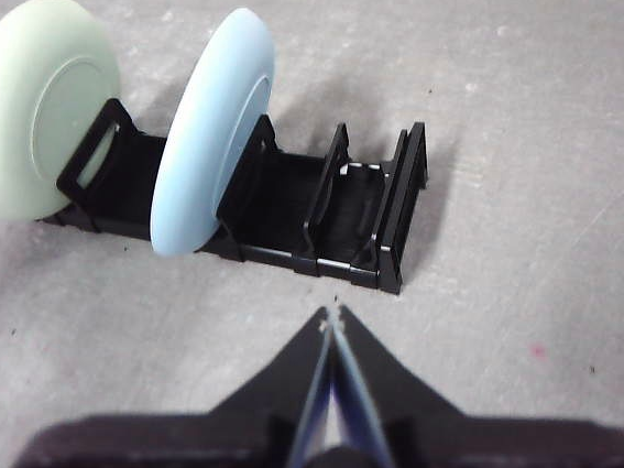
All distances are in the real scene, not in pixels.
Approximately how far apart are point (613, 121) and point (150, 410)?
46.7 cm

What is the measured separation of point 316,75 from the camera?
21.60 inches

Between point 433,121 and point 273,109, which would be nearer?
point 433,121

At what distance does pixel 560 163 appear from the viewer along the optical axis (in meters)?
0.428

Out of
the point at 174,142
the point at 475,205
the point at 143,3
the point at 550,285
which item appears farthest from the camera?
the point at 143,3

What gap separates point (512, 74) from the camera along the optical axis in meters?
0.487

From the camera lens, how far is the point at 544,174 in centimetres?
42.6

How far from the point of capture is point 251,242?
43.7 cm

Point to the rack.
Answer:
(304,214)

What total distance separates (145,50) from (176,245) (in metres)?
0.374

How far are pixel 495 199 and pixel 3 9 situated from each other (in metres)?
0.767

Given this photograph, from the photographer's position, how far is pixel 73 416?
1.367 feet

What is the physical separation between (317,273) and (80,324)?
0.219 meters

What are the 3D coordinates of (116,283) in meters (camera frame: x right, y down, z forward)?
(-0.181, 0.046, 0.472)

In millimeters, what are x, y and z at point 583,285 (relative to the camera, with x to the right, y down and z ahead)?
(208, 40, 374)

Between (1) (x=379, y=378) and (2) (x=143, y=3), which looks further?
(2) (x=143, y=3)

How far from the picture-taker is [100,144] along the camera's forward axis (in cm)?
49.8

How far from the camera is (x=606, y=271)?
37.5 centimetres
